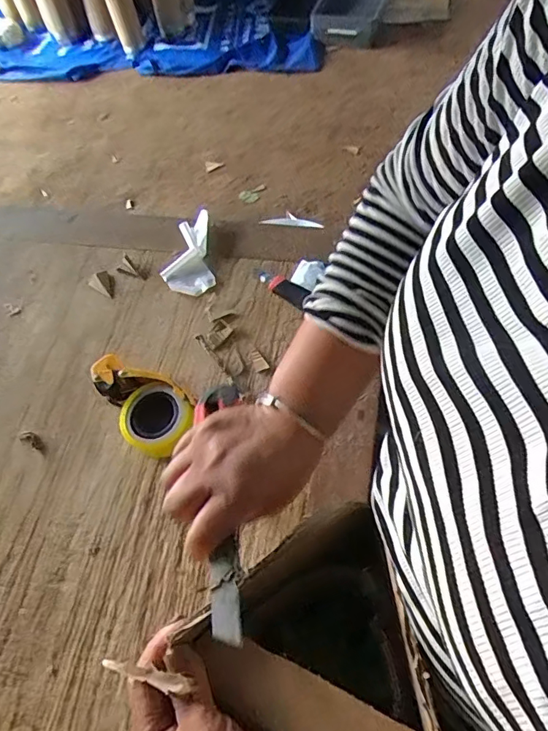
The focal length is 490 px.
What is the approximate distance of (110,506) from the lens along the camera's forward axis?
69.5cm

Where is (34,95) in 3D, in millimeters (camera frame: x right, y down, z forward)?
(-922, -1035, 1871)

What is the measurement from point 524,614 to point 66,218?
0.97m

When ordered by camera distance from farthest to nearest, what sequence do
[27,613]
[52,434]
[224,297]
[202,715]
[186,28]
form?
[186,28] → [224,297] → [52,434] → [27,613] → [202,715]

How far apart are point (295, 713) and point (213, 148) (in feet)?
6.48

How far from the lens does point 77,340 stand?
819 mm

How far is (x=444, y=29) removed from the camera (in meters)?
2.02

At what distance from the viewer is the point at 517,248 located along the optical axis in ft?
0.61

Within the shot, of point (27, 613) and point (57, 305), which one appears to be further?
point (57, 305)

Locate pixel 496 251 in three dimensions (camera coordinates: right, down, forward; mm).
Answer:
(89, -46, 195)

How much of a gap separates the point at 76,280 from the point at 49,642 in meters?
0.56

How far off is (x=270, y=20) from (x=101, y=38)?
2.378 ft

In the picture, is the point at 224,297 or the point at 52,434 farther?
the point at 224,297

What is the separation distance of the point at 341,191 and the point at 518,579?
178.9cm

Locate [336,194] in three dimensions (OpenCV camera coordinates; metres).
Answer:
(0.228, -0.625, 1.783)

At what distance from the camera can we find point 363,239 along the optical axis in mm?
373

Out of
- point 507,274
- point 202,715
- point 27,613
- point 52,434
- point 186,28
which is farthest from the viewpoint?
point 186,28

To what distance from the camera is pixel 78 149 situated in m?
1.83

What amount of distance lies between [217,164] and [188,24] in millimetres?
669

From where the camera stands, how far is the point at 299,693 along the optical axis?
288 millimetres

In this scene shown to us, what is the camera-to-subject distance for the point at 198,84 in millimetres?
2024

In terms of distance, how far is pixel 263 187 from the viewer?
6.099 feet

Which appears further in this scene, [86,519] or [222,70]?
[222,70]
